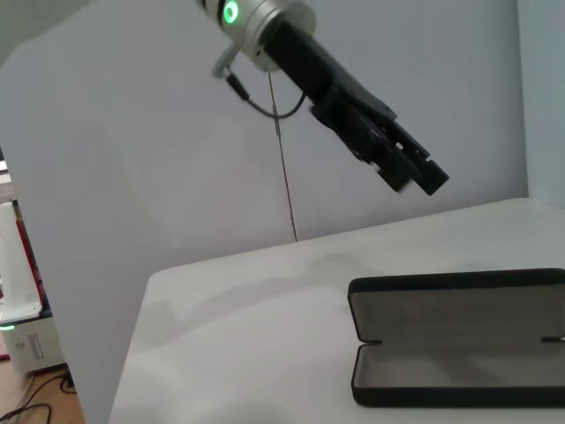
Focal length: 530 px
which nearer the case located at <459, 336> vs the surface at <320, 147>: case located at <459, 336>
